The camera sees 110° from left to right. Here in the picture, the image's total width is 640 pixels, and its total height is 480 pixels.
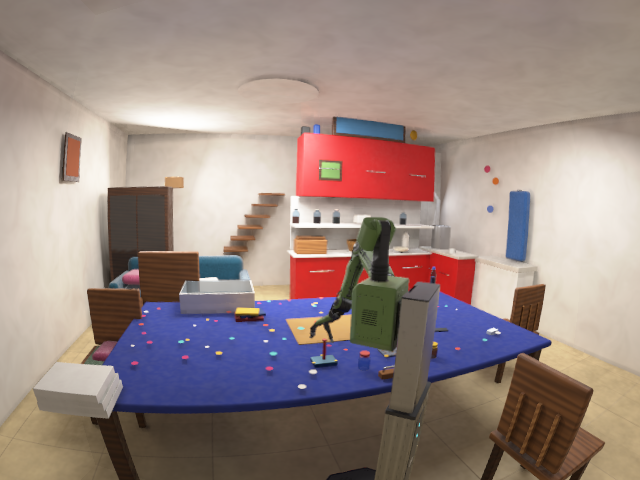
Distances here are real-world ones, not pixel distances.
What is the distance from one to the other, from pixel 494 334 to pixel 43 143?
442.2 centimetres

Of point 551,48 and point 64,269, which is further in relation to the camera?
point 64,269

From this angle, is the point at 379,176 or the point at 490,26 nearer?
the point at 490,26

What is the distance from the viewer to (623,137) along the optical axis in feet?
8.271

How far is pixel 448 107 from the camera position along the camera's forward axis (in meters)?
3.680

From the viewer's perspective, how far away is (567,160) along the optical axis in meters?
3.378

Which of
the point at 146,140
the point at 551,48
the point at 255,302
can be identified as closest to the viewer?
the point at 551,48

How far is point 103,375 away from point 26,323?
1.919 meters

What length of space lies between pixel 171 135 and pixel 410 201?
176.98 inches

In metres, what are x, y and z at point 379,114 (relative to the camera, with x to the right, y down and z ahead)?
(0.823, -1.737, 4.332)

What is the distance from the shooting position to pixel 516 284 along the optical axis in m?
3.883

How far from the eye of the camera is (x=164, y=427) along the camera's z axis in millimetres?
2030

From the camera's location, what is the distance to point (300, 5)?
1.699 m

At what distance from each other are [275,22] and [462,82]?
1.908 meters

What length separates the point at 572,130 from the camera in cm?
323.6

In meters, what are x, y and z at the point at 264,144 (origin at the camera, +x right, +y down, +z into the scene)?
(-1.051, -1.808, 6.063)

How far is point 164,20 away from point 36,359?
10.271ft

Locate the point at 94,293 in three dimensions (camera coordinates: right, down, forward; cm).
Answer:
(-176.4, 41.9, 216.6)

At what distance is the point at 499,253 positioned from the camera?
4.707m

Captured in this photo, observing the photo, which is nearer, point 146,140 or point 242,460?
point 242,460

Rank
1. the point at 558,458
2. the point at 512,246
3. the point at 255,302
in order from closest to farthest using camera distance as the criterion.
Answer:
the point at 558,458 → the point at 255,302 → the point at 512,246

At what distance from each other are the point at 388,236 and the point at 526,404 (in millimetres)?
1118

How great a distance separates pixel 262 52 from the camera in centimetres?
241.2
